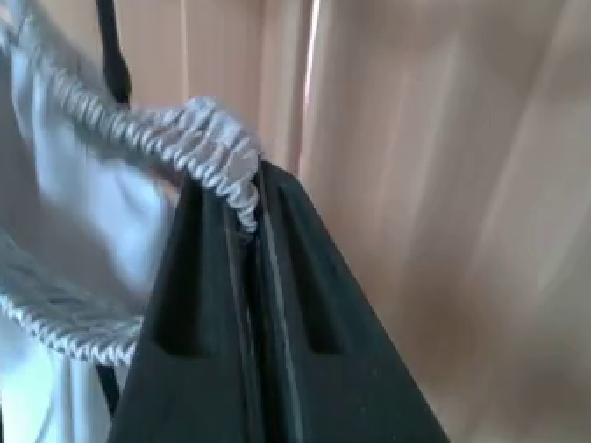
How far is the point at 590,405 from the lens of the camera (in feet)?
3.094

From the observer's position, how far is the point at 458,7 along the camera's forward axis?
2.039ft

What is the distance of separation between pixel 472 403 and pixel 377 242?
1.206 feet

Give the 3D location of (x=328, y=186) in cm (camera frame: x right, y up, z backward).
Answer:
(4.5, 5.1, -84.2)

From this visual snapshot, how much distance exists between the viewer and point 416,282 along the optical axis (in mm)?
905

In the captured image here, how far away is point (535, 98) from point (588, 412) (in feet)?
1.801

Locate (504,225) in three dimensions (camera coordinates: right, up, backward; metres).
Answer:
(0.260, -0.004, -0.781)

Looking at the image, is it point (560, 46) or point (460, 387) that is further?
point (460, 387)

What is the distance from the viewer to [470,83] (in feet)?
2.179

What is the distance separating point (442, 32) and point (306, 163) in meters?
0.265

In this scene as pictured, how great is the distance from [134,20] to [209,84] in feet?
0.505

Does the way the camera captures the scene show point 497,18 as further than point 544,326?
No

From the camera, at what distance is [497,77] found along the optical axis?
0.645m

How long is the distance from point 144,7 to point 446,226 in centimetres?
51.8

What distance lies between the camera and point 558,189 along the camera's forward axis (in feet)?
2.371

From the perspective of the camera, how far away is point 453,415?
109.2cm

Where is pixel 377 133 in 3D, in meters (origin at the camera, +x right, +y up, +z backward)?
(0.103, 0.113, -0.763)

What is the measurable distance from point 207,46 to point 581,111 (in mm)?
444

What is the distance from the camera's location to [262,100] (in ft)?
2.661

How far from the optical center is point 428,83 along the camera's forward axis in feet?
2.262
